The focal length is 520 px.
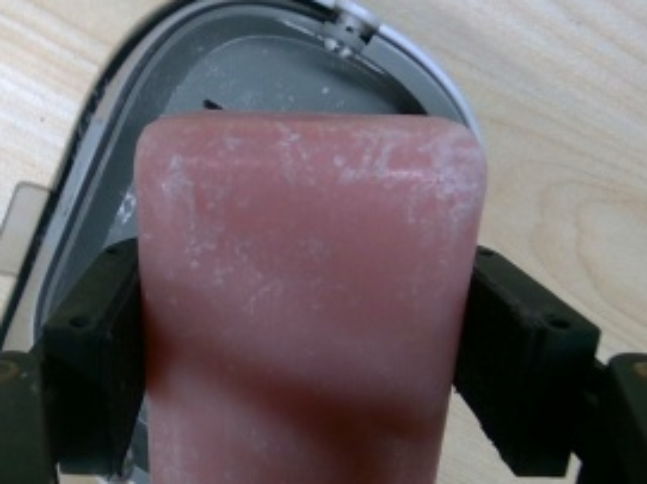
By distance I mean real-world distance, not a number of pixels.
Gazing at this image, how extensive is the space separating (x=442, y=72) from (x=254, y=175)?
0.105 metres

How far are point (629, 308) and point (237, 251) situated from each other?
161 millimetres

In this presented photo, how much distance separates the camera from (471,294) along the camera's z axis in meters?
0.088

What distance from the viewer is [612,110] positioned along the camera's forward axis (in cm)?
16.4

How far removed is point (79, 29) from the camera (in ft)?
0.469

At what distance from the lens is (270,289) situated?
0.234ft

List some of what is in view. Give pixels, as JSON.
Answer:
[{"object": "oval metal soap dish", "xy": [411, 65]}]

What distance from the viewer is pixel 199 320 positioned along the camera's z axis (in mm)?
73

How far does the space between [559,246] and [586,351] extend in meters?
0.111

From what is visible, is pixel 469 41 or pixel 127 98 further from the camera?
pixel 469 41

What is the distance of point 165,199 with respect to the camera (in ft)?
0.225

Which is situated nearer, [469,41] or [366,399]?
[366,399]

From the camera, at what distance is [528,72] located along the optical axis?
0.521ft

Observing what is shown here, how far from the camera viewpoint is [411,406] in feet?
0.259

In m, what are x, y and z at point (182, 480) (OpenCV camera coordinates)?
(-0.022, 0.037, 0.079)

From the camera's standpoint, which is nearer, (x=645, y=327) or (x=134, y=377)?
(x=134, y=377)

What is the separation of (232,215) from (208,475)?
41mm

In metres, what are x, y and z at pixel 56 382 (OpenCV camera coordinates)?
(-0.036, 0.019, 0.065)
